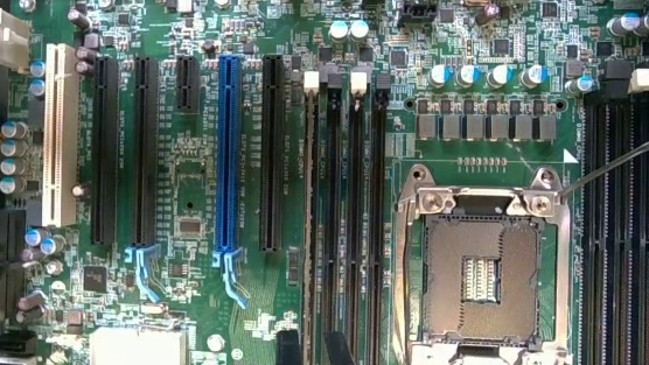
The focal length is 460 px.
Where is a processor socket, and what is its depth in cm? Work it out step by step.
Pixel: (483, 272)
Opposite edges: (393, 279), (569, 284)
Size in pixels = √((569 − 393)² + (284 − 279)²) = 176 px
True size ≈ 7.8 cm
Distance from the camera = focal length × true size ÷ size in pixels = 460 × 7.8 ÷ 176 = 20.4 cm
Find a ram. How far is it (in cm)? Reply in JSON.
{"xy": [307, 236], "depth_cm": 20.9}
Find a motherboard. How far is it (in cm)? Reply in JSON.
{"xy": [182, 179], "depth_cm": 22.3}
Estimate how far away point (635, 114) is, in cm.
19.9
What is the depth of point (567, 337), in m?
0.20
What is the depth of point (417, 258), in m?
0.21
